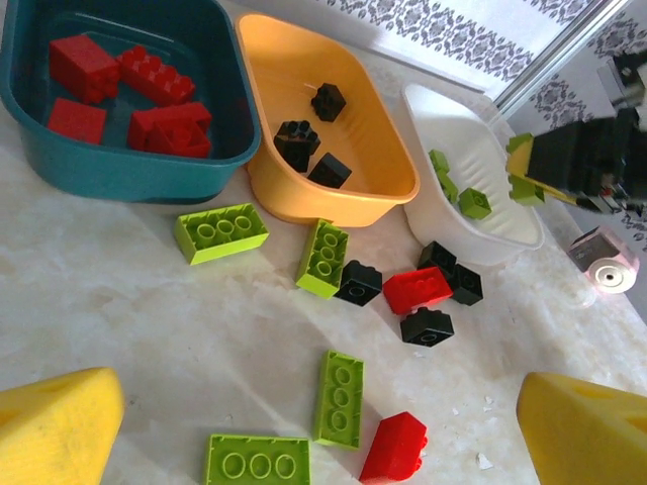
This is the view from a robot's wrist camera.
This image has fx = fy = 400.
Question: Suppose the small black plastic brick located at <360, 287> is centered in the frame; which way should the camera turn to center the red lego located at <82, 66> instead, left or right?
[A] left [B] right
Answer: [A] left

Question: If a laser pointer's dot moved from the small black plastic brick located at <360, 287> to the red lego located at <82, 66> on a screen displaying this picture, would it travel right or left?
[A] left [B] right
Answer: [A] left

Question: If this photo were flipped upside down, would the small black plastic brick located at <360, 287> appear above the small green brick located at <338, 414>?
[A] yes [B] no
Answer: [B] no

